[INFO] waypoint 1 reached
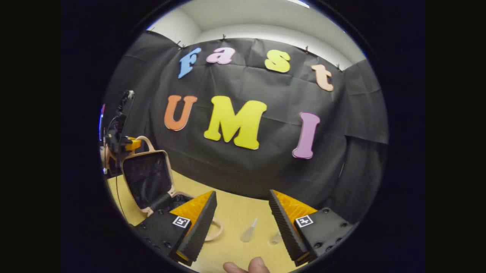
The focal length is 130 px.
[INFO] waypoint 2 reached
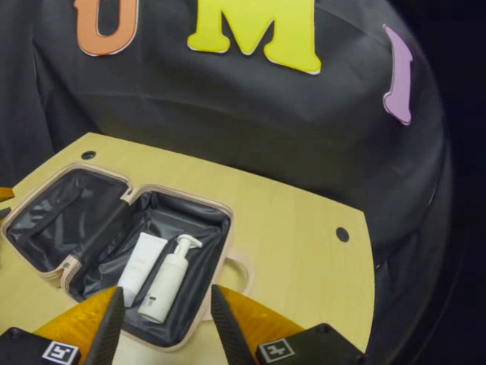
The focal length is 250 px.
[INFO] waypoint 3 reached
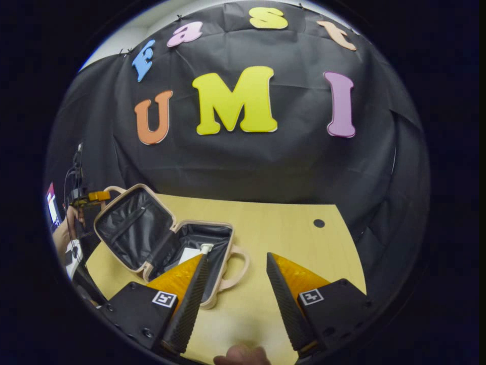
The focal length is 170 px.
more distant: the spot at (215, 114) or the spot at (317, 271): spot at (215, 114)
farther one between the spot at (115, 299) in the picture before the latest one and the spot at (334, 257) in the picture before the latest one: spot at (334, 257) in the picture before the latest one
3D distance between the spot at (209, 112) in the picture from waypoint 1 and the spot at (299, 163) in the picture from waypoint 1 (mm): 724
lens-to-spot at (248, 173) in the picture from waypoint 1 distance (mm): 815
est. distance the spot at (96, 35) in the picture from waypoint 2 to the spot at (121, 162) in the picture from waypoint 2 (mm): 481
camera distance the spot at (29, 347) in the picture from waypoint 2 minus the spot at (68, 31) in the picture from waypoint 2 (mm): -450
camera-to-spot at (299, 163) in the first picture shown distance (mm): 749
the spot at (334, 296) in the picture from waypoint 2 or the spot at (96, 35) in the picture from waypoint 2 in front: spot at (334, 296) in the picture from waypoint 2
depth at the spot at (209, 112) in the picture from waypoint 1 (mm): 831
